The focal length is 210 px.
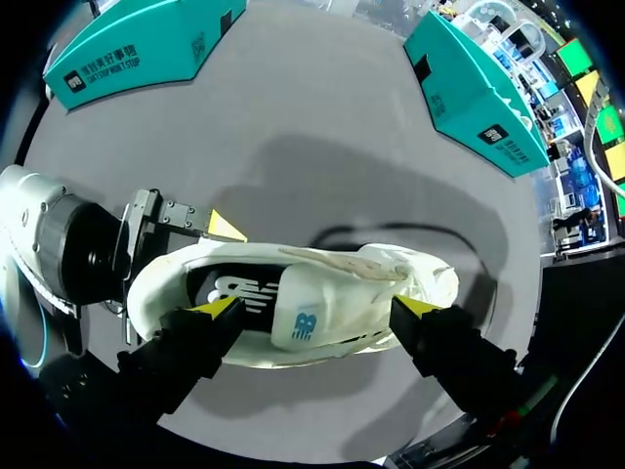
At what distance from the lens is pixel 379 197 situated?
23.7cm

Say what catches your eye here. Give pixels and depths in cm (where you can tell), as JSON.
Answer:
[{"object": "shoe", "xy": [391, 269]}, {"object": "dark insole", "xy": [235, 291]}, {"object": "white tongue", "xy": [304, 317], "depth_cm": 10.8}]

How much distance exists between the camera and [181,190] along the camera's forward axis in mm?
184

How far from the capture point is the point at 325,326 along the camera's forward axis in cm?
11.2

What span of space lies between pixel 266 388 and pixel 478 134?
499mm

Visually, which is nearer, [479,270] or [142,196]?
[142,196]

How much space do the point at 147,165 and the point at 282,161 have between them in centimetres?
16.5

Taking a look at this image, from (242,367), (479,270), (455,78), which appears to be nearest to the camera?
(242,367)

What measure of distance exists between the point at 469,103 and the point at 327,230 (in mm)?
292

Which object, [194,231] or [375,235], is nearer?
[194,231]

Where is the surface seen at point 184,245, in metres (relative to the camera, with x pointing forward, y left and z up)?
(0.177, 0.131, -0.020)

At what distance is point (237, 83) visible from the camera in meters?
0.22

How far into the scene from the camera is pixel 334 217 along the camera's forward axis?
219mm

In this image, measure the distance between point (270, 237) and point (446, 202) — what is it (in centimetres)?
25.7

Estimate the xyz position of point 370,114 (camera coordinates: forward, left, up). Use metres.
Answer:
(0.257, -0.080, 0.158)

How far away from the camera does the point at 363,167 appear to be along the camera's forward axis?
238mm

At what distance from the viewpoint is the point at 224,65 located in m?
0.22

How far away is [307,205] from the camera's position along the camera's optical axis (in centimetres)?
21.4
